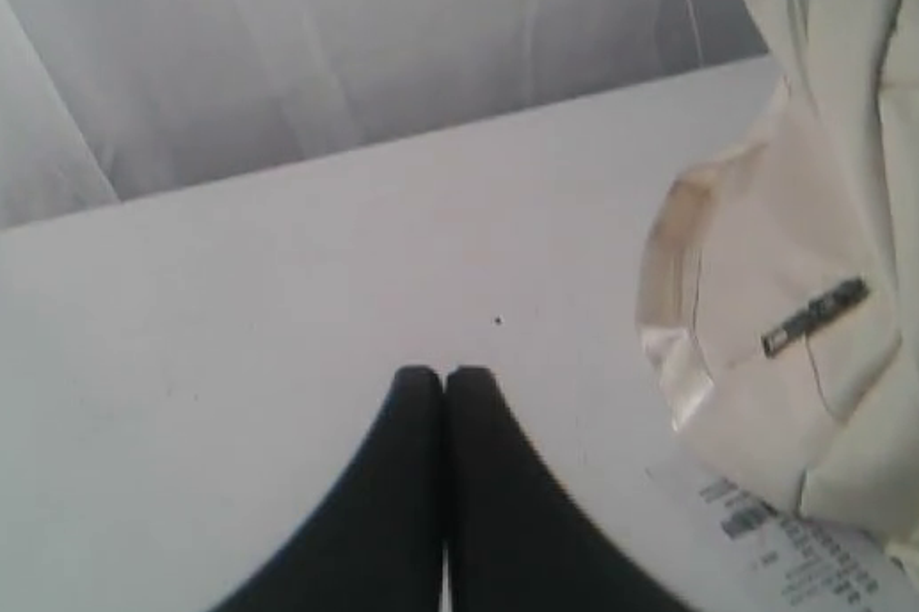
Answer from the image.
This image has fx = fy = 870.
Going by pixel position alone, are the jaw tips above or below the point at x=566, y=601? Above.
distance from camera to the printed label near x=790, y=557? About 0.291 m.
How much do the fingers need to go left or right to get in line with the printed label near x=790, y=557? 0.116 m to the right.
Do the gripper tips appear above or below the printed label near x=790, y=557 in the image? Above.
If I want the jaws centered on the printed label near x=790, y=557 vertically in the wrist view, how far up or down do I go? 0.141 m down.
